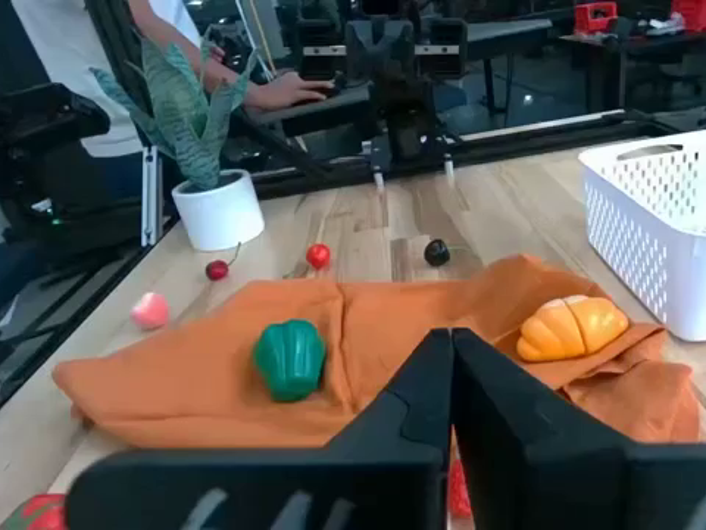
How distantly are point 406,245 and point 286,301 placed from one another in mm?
163

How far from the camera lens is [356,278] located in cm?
47.2

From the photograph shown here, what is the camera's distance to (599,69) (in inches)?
88.08

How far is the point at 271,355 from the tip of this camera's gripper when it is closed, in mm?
237

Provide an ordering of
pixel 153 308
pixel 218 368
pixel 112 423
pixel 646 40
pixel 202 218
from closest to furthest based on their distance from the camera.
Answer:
1. pixel 112 423
2. pixel 218 368
3. pixel 153 308
4. pixel 202 218
5. pixel 646 40

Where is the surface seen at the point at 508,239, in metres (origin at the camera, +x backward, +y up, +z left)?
(-0.478, 0.027, -0.161)

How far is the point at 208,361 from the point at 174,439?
2.38 inches

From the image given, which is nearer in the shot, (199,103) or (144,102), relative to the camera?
(199,103)

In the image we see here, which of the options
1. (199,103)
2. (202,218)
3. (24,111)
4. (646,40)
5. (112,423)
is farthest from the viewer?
(646,40)

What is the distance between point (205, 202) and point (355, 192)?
217mm

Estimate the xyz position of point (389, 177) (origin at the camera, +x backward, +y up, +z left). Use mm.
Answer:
(-725, 133, -57)

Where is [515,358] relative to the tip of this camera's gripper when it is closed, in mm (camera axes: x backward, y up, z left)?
(-202, -44, -85)

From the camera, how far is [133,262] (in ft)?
2.061

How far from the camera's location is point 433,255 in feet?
1.488

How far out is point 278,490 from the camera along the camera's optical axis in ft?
0.120

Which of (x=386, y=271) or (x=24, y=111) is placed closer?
(x=386, y=271)

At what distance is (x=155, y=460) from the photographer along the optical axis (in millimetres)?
37

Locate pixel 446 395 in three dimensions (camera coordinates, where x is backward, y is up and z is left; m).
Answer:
(-0.072, -0.020, -0.014)

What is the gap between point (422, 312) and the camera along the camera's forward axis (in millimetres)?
388

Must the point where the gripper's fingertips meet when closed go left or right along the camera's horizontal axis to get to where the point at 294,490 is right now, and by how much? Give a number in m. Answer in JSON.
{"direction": "left", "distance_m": 0.028}

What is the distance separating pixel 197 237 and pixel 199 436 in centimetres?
34.7

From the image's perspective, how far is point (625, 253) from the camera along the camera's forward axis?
1.134 feet

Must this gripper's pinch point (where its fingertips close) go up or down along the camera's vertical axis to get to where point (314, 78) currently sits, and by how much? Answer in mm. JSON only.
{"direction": "up", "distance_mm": 220}

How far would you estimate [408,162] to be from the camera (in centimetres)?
72.4

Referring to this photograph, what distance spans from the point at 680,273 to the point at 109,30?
0.727m

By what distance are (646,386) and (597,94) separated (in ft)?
8.401

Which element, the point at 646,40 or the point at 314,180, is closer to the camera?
the point at 314,180
